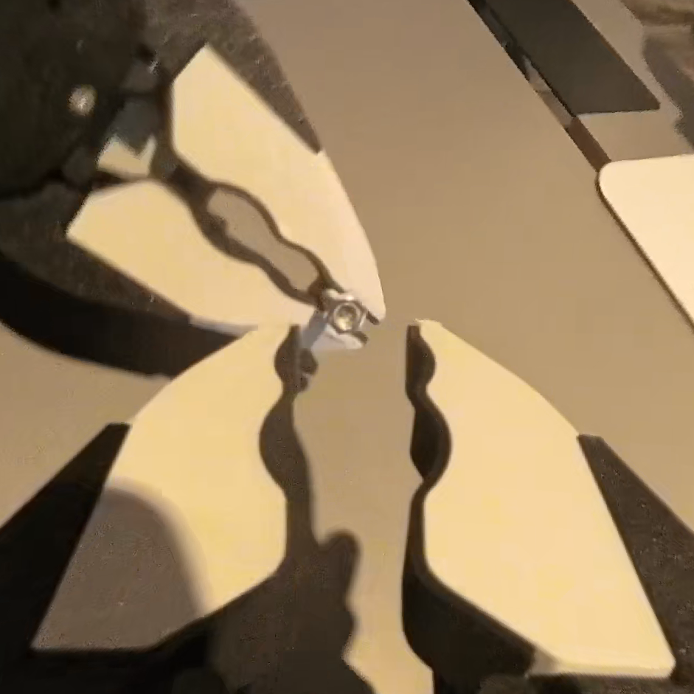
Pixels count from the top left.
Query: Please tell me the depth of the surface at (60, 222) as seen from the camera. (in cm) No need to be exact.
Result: 16 cm
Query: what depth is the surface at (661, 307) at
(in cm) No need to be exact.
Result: 33 cm
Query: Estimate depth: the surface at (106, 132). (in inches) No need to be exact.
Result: 7 in
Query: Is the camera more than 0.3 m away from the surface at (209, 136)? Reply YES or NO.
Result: NO
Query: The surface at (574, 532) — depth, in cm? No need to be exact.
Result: 7 cm
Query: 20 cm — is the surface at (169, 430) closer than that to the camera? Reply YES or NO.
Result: YES
